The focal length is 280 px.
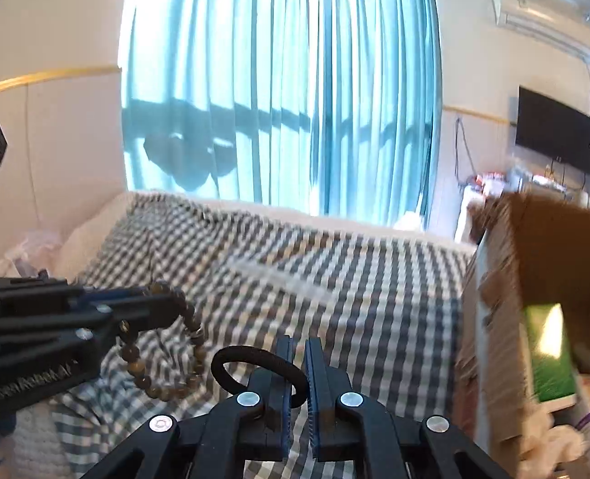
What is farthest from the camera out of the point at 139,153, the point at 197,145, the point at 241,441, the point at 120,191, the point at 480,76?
the point at 480,76

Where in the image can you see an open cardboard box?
(571, 262)

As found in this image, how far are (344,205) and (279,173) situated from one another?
722 millimetres

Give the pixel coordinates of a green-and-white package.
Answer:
[551, 353]

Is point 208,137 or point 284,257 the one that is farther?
point 208,137

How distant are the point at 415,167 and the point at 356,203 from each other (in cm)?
57.5

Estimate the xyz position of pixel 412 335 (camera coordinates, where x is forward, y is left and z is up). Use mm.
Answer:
(258, -120, -96)

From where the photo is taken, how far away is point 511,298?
12.4 centimetres

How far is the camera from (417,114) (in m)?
1.789

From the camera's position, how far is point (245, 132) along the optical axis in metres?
1.350

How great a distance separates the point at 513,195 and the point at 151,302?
0.880ft

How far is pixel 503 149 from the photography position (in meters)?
1.486

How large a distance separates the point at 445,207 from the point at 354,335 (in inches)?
75.24

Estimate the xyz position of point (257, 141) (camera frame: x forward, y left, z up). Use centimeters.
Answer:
(144.5, 19.9, 53.0)

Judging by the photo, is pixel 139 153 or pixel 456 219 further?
pixel 456 219

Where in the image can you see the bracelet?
(171,353)

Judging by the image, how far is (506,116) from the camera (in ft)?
4.591

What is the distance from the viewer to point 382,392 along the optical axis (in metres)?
0.230

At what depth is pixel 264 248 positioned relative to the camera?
431mm

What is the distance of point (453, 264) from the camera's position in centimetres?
35.2

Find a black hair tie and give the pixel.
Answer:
[234,355]
